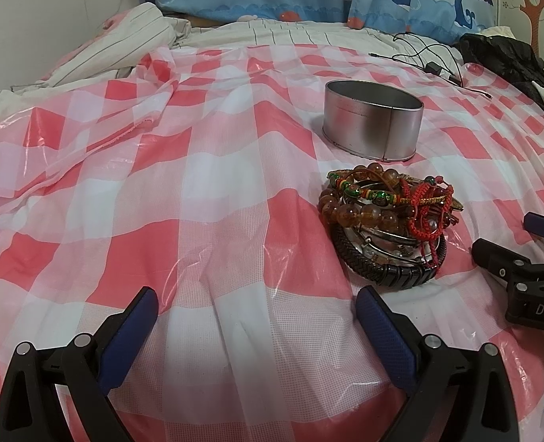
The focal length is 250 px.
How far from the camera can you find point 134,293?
0.360ft

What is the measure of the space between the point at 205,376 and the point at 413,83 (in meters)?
0.511

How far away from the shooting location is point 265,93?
0.722 ft

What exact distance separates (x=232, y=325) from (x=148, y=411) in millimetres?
55

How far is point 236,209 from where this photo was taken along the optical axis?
13.4 centimetres

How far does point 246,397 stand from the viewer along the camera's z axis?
73 millimetres

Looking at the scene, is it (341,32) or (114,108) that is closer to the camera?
(114,108)

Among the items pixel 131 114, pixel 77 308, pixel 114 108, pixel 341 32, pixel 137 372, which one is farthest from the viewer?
pixel 341 32

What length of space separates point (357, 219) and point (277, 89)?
0.726 ft

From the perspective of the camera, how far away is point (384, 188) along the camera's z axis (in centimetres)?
14.2

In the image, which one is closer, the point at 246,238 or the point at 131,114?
the point at 246,238

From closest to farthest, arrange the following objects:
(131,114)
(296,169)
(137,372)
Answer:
1. (137,372)
2. (296,169)
3. (131,114)

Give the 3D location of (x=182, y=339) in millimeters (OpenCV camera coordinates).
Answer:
(-38, 52, 93)

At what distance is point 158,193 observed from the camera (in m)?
0.150

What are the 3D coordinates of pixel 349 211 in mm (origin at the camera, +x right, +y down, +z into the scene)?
(40, -5, 121)

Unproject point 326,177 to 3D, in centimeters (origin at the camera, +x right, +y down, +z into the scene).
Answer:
(3.9, -3.1, 17.0)

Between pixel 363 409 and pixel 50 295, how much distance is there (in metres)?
0.182

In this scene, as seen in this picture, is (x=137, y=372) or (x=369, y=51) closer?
(x=137, y=372)

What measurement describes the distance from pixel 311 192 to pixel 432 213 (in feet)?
0.251

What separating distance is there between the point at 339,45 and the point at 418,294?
2.401 feet

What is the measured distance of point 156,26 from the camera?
50.0cm

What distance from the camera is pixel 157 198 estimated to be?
0.148 m

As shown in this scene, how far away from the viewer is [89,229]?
14.0cm
